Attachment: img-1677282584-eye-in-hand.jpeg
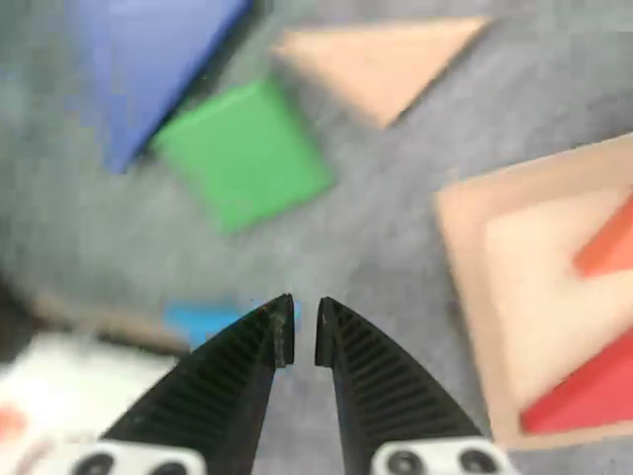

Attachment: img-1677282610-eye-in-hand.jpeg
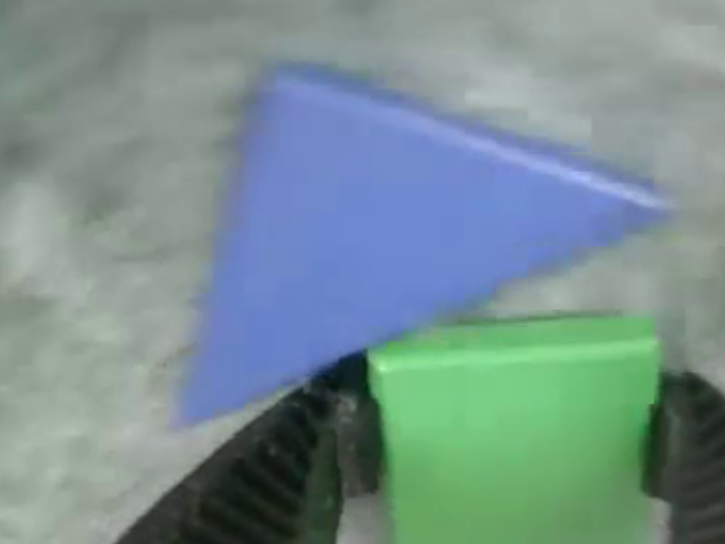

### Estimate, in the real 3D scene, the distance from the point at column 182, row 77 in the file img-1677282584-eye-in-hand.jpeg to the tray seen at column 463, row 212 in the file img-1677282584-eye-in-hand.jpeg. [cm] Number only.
8.4

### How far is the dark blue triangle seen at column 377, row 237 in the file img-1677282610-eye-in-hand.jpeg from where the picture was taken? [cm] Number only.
10.3

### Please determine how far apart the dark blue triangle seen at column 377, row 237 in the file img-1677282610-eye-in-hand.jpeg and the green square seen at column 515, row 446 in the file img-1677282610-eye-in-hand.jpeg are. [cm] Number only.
3.4

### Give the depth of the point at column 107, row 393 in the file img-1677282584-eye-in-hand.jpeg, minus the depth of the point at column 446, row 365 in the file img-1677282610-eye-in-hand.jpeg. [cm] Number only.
6.9

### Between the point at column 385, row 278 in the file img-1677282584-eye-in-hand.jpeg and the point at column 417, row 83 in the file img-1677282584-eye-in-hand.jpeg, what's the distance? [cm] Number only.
6.3

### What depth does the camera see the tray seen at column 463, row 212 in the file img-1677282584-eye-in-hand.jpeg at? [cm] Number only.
12.8

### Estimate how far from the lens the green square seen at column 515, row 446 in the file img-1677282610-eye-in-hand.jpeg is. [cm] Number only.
11.5

